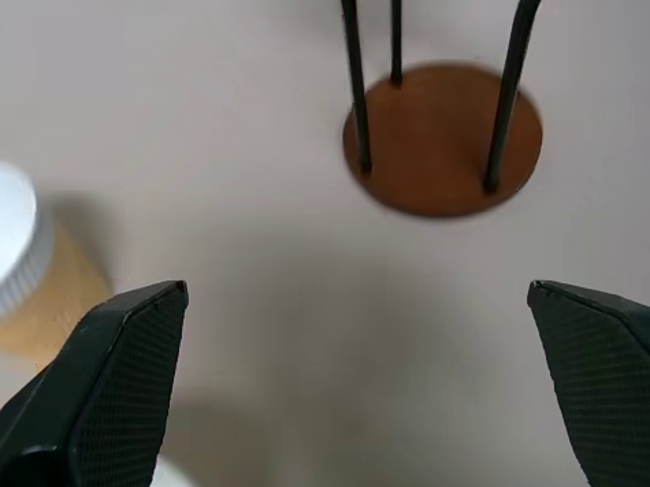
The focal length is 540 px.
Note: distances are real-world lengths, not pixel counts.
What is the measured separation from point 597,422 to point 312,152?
0.242m

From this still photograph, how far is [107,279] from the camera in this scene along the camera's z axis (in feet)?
0.941

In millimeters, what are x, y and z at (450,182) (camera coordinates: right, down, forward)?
(63, -31, 275)

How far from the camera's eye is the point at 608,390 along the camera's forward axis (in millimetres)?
79

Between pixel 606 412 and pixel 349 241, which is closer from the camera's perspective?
pixel 606 412

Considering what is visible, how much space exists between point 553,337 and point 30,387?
0.084 m

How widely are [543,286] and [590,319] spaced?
0.060ft

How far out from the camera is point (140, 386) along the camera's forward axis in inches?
3.00

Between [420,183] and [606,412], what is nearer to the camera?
[606,412]

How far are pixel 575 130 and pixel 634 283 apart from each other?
8.8 cm

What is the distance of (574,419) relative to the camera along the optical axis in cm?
9.1

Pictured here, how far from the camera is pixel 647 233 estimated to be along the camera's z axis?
25.6cm

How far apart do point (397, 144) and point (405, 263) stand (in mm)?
68

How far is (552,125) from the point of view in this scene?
0.290 meters

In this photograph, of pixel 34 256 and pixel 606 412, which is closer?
pixel 606 412

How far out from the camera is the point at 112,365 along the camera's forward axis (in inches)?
2.64

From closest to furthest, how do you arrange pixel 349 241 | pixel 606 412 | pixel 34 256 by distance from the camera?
pixel 606 412
pixel 34 256
pixel 349 241

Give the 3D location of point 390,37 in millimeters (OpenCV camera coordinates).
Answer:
(40, -126, 333)

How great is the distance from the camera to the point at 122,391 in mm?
69

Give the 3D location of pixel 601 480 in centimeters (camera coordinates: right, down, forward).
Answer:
(4.2, 3.6, 8.1)

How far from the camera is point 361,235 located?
0.278 meters

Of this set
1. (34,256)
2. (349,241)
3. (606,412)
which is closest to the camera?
(606,412)

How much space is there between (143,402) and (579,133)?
0.273 m
